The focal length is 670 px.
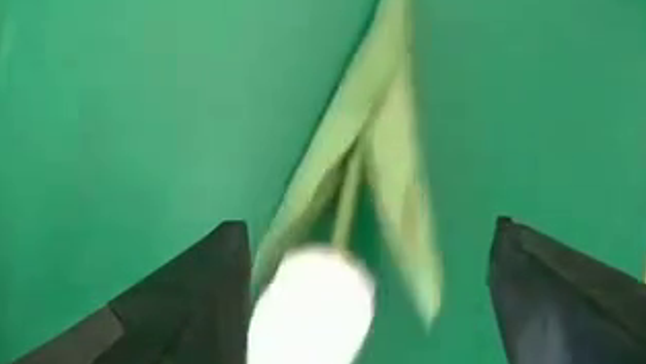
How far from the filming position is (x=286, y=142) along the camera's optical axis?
20.3cm

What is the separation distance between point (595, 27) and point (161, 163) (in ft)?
0.533

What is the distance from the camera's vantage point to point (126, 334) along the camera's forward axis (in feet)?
0.223

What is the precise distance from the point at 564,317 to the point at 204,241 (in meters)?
0.049

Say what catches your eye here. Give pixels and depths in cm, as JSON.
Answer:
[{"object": "white bud", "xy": [305, 334], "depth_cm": 17.1}]

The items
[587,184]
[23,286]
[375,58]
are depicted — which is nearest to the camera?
[23,286]

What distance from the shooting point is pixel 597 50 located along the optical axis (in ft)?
0.788

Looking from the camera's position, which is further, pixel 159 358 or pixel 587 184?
pixel 587 184

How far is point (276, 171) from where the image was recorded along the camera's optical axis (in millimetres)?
201

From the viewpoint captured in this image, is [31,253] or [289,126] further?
[289,126]

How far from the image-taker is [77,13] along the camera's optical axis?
0.617 ft

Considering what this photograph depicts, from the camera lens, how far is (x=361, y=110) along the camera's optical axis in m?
0.195

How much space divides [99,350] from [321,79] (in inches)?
6.02

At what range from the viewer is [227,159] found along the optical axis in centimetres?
19.7

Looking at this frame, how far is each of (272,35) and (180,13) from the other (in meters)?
0.029

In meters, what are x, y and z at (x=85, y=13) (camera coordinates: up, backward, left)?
(0.049, -0.188, 0.069)

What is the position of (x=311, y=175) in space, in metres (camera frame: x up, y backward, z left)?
(0.002, -0.194, 0.003)

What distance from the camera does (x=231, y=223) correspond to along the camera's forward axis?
10.6 cm
